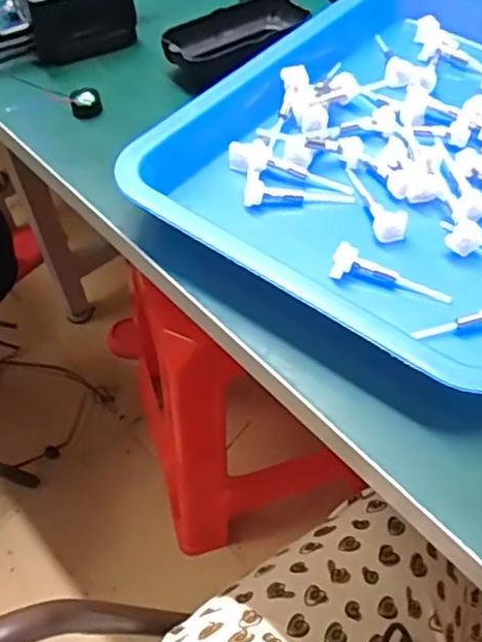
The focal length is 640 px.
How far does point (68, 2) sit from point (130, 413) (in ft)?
2.674

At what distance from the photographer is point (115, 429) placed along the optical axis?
1180 mm

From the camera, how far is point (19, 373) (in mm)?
1167

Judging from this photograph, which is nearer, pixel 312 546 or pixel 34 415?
pixel 312 546

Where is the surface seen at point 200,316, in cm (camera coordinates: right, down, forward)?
(-2.2, -0.2, 34.9)

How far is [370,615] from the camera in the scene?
460mm

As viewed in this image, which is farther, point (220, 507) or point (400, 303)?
point (220, 507)

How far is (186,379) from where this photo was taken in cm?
71.2

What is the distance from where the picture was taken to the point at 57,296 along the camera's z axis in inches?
53.94

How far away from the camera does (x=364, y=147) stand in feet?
1.355

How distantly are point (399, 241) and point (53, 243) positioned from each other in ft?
3.268

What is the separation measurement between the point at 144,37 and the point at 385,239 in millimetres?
289

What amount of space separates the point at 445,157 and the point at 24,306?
3.696 feet

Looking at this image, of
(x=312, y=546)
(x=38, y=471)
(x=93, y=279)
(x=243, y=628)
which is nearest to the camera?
(x=243, y=628)

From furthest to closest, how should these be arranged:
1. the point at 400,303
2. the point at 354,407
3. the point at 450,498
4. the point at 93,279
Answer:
1. the point at 93,279
2. the point at 400,303
3. the point at 354,407
4. the point at 450,498

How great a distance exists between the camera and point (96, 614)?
0.466 meters

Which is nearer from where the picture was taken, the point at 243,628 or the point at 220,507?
the point at 243,628

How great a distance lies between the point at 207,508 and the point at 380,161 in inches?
25.75

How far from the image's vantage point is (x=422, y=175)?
1.296ft

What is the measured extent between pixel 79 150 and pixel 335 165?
0.174 metres

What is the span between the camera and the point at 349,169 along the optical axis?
1.347 ft

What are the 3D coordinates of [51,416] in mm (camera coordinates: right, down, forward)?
(-333, 168, 1123)

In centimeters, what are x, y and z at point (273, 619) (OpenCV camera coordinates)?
(2.4, 22.1, 45.6)
